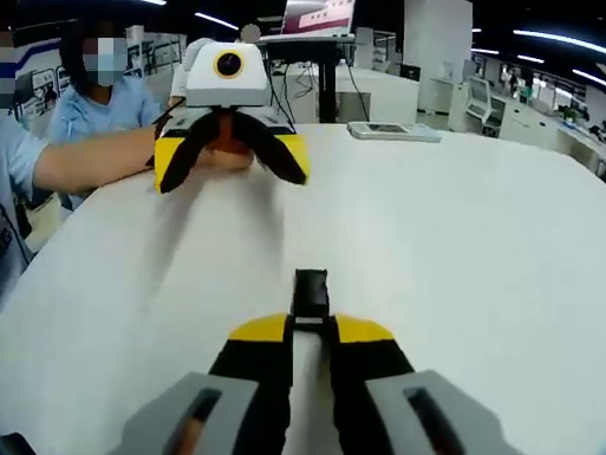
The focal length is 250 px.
The camera depth at the flat book at pixel (389, 130) is 0.377 m.
The camera depth at pixel (419, 366) is 0.104 m.
The camera depth at the white table at pixel (501, 270) is 0.146 m.
The camera depth at the stand at pixel (327, 78) is 0.664 m.
The camera depth at pixel (144, 64) is 3.510 m.
The camera depth at pixel (338, 307) is 0.139 m.
Of pixel (273, 24) and pixel (186, 145), the one with the larger depth is pixel (273, 24).
